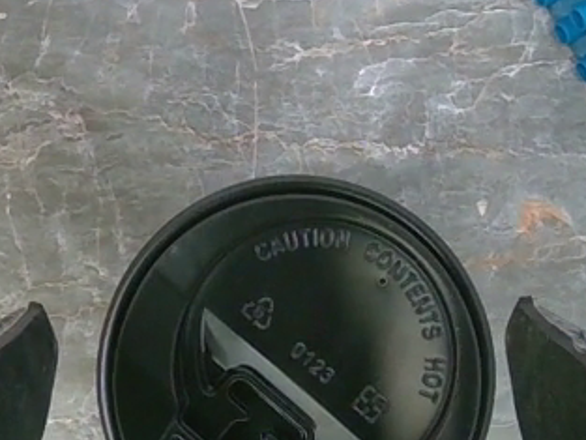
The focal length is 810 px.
Query: ok so pixel [476, 437] and pixel [21, 289], which one is further away from the camera in this shot
a) pixel [476, 437] b) pixel [21, 289]
Result: b)
Query: Now determine: pixel [457, 302] or pixel [439, 107], which is farther from the camera?
a) pixel [457, 302] b) pixel [439, 107]
Result: b)
Query: How far from pixel [21, 289] is pixel [439, 107]?
a) 339 mm b) 237 mm c) 165 mm d) 486 mm
Result: c)
Query: How far off is pixel [478, 201] from whoever took this picture?
a) 297 mm b) 492 mm
Result: a)
Query: Which object lies further away from the lens, pixel [197, 42] or pixel [102, 397]?
a) pixel [197, 42] b) pixel [102, 397]
Result: a)
